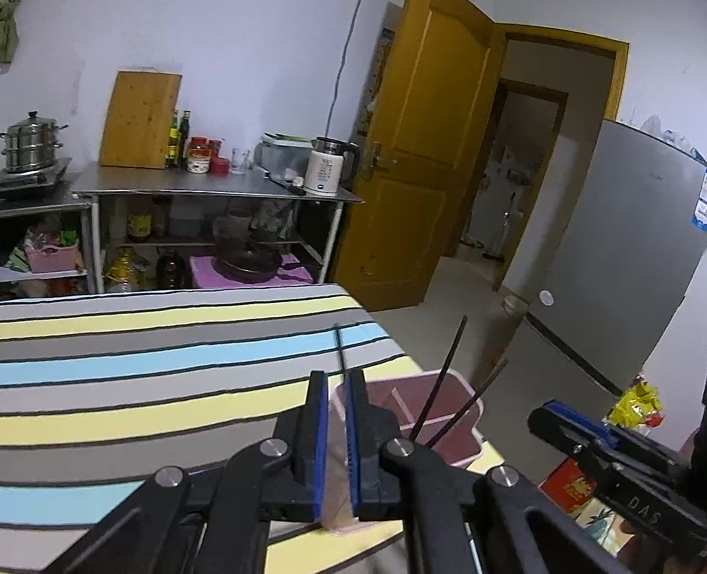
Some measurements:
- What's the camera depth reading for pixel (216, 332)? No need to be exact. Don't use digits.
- fifty centimetres
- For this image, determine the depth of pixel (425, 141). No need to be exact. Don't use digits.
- one hundred fifty-eight centimetres
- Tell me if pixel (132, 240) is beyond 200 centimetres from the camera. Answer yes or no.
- no
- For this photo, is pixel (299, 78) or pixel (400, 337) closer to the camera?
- pixel (299, 78)
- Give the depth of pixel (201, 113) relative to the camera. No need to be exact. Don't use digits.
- one hundred twenty-six centimetres
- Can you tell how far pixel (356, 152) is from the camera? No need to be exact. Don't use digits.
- one hundred thirty-three centimetres
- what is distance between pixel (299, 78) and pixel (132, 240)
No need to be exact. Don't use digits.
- one hundred eight centimetres
